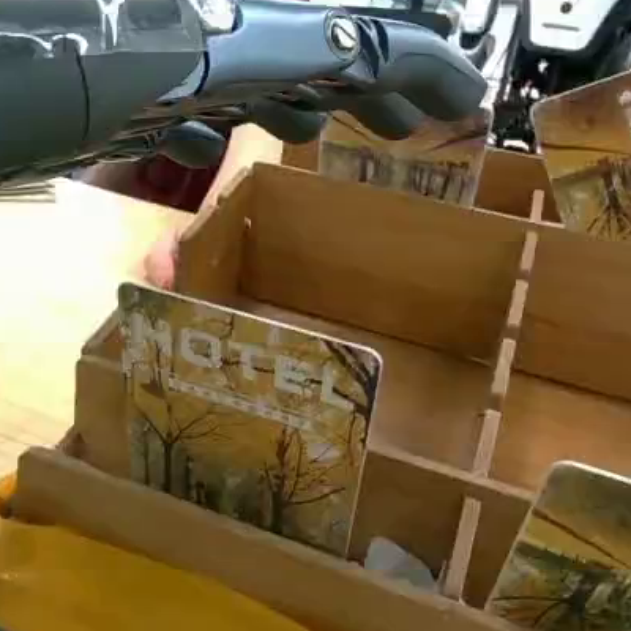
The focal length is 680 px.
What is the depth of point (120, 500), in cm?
14.7
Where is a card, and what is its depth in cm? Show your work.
Pixel: (251, 390)
Edges: (127, 388), (363, 454)
Size in the image = √((363 − 127)² + (454 − 388)²) = 245 px
Real size ≈ 5.5 cm
Depth = focal length × real size ÷ size in the image = 680 × 5.5 ÷ 245 = 15.3 cm
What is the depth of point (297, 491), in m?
0.150
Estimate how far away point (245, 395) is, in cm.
14.3
